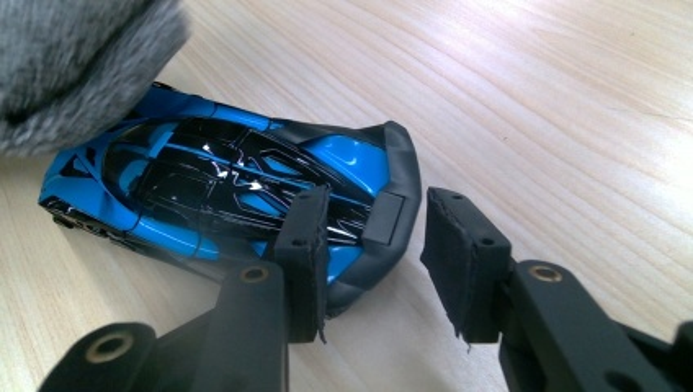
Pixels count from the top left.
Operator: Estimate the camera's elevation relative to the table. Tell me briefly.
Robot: The lens's height over the table is 0.128 metres.
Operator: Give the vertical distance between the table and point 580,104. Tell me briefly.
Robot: Relative to the table, the height of point 580,104 is 0.000 metres.
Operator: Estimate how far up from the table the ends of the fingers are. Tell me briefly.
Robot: The fingertips are 0.027 metres off the table.
